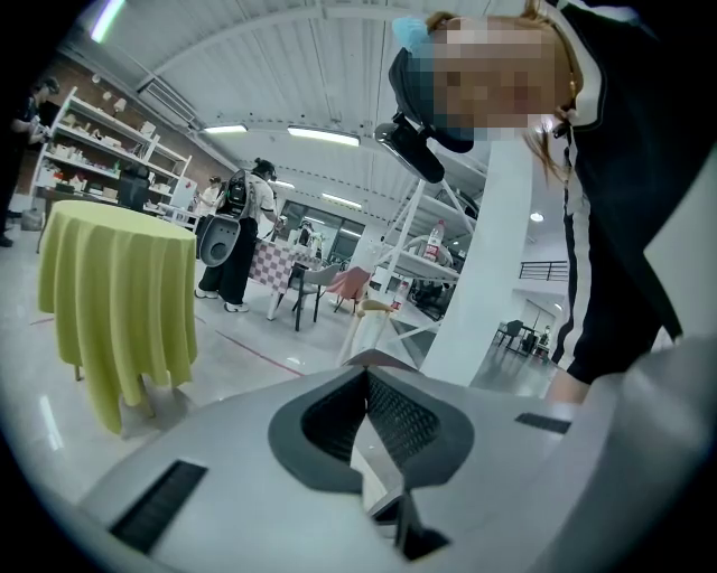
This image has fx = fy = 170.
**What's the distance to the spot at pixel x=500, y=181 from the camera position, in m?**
I'd say 0.81 metres.

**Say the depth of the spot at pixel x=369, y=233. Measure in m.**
It's about 4.71 metres away.

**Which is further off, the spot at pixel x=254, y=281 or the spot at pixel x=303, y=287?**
The spot at pixel x=254, y=281 is farther.

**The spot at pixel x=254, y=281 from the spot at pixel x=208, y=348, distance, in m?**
Looks like 2.01 metres.

